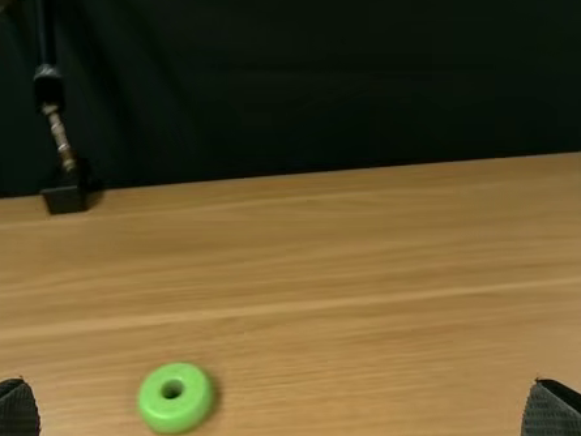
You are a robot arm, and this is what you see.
(1) In this picture, how far from the camera is the spot at column 174, row 325?
Solution: 17.2 in.
(2) how far the spot at column 376, row 427 from the spot at column 174, row 325
Solution: Roughly 7.5 in.
(3) Range to the spot at column 72, row 46?
Solution: The camera is 26.0 in from the spot at column 72, row 46.
(4) Distance of the spot at column 264, row 24 from the lens?
Solution: Somewhere near 25.5 in.
(5) What's the camera's distance to the spot at column 274, row 310?
Solution: About 17.6 in.
(6) Distance between the spot at column 265, row 397 and the spot at column 310, row 51 please
Solution: Around 18.0 in, point to point.
(7) the spot at column 376, row 427 vs the spot at column 310, row 51, which is further away
Solution: The spot at column 310, row 51 is farther.
(8) Find the real distance, not the image one, between the spot at column 274, row 310 and the spot at column 72, row 46.
Solution: Looks like 18.3 in.
